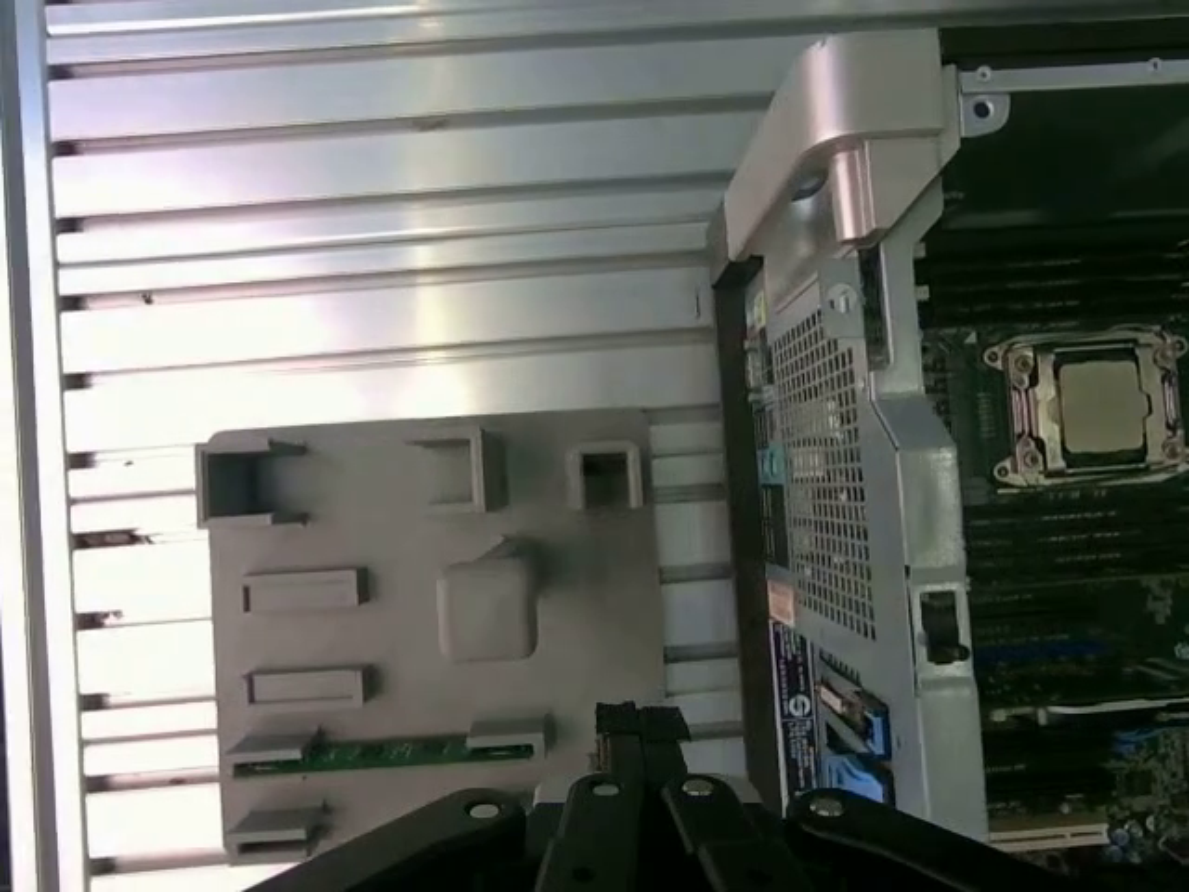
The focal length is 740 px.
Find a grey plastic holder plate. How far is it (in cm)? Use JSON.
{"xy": [327, 636], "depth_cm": 35.4}
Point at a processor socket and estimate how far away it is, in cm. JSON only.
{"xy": [1097, 404], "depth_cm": 35.0}
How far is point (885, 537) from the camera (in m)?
0.214
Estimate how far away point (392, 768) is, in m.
0.351
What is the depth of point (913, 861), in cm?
10.4
